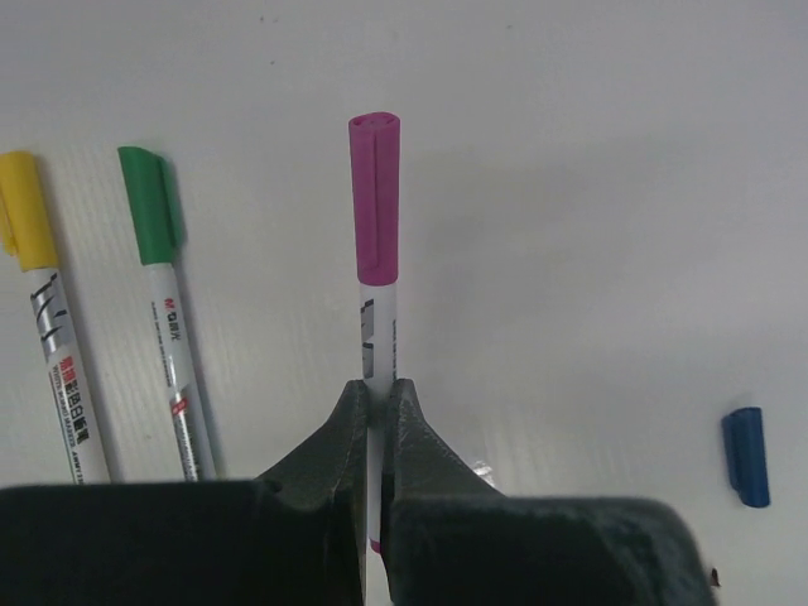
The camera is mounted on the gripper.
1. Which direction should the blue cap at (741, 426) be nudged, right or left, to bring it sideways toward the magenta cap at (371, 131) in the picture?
left
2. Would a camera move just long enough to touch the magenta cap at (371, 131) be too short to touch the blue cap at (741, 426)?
yes
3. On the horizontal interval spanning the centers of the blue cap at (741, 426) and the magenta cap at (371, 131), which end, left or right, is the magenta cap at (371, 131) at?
left
